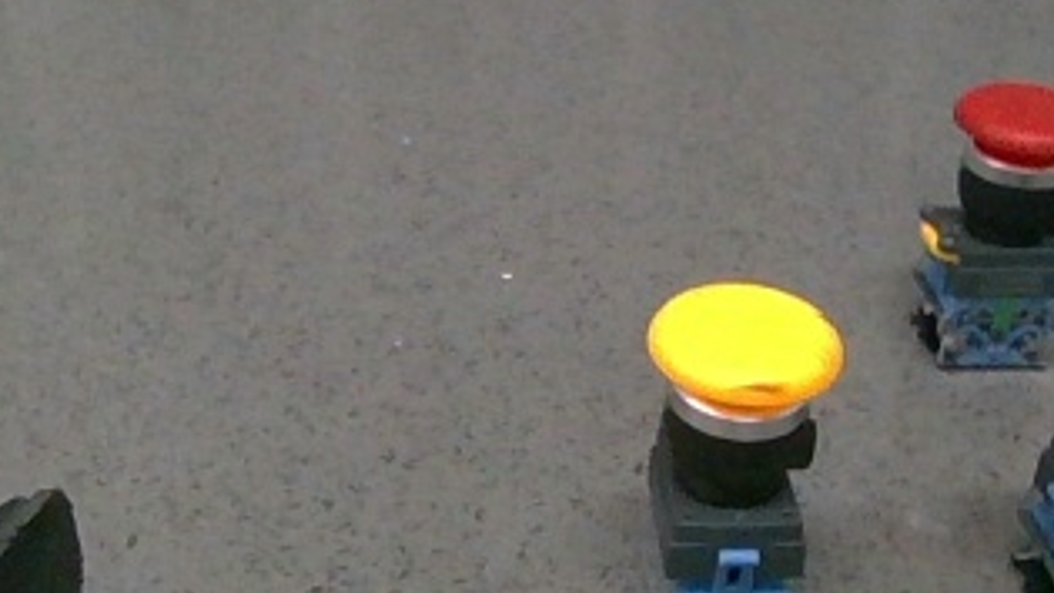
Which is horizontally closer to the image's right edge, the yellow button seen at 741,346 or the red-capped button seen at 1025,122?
the red-capped button
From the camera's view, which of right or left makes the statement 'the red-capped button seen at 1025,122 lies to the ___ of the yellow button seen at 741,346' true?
right
